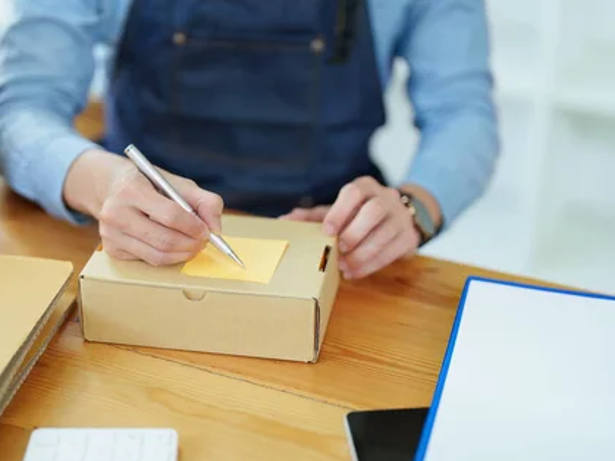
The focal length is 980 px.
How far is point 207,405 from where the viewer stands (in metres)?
0.80

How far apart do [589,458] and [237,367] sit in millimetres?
306

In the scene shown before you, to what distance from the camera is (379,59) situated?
1344 millimetres

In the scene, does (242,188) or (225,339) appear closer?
(225,339)

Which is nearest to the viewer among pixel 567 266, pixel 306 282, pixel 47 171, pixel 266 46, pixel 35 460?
pixel 35 460

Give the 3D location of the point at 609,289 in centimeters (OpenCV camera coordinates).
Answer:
(66, 13, 219)

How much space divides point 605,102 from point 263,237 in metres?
1.19

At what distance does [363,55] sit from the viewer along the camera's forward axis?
131cm

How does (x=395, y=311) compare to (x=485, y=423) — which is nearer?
(x=485, y=423)

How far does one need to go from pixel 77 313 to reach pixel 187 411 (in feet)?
0.58

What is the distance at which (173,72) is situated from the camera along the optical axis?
4.25 feet

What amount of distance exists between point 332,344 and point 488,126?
1.71 ft

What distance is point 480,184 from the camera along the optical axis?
1.28m

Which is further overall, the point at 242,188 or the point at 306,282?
the point at 242,188

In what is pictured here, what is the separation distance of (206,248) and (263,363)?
0.39 ft

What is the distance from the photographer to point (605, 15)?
199 cm

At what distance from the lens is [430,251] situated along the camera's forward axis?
2.28m

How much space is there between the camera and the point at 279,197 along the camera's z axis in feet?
4.43

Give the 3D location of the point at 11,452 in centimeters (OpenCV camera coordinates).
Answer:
(-22, 17, 73)

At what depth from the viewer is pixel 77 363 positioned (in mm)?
839

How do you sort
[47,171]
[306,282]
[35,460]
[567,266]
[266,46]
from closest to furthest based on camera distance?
[35,460]
[306,282]
[47,171]
[266,46]
[567,266]

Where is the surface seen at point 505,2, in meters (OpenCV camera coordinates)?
(0.41, -0.47, 2.07)

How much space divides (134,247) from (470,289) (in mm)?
299
